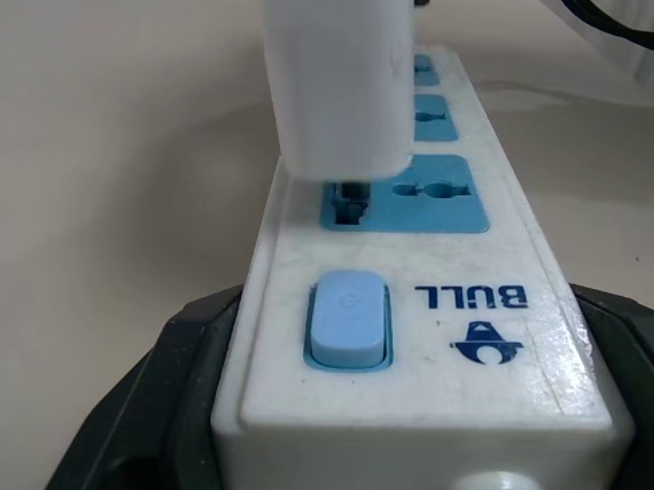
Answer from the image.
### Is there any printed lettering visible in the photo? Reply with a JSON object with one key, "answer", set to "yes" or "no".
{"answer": "yes"}

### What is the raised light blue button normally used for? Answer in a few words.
Switching the power on or off

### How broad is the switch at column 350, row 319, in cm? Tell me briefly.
The switch at column 350, row 319 has a width of 1.1 cm.

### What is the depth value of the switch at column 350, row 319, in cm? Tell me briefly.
The z-distance from the camera to the switch at column 350, row 319 is 7.9 cm.

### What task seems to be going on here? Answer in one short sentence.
The gripper seems to be handling a power strip with a white plug or charger at its sockets.

